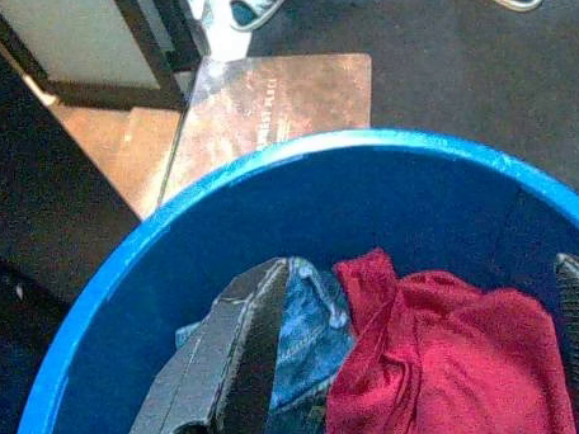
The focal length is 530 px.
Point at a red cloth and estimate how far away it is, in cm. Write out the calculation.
Position in the image: (450, 420)
Endpoints: (334, 383), (564, 383)
Apparent size = 564 − 334 = 230 px
Physical size ≈ 14.3 cm
Depth = focal length × physical size ÷ apparent size = 530 × 14.3 ÷ 230 = 33.0 cm
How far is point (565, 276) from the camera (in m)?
0.108
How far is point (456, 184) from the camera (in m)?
0.321
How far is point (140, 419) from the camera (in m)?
0.071
